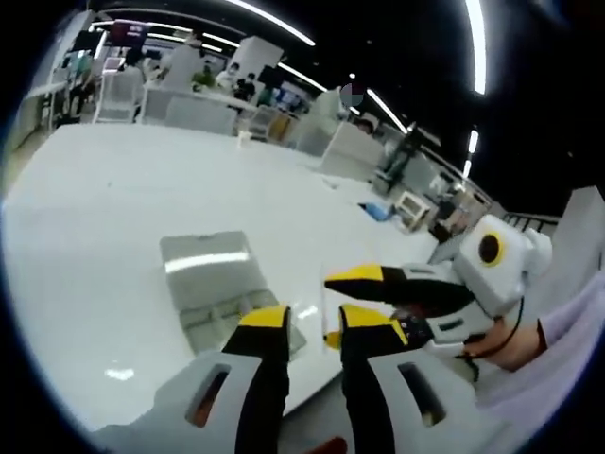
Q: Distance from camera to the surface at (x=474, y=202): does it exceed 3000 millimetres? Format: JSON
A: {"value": true}
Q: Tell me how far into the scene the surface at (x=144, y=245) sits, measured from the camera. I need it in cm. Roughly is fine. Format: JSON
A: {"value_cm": 29}
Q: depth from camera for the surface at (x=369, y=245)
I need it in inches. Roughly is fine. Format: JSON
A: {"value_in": 30}
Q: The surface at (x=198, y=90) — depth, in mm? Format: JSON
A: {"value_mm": 2199}
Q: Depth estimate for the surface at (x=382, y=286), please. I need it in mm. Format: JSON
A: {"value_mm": 150}
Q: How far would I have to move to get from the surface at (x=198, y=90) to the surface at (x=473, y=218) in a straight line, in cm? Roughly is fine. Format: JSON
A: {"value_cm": 656}
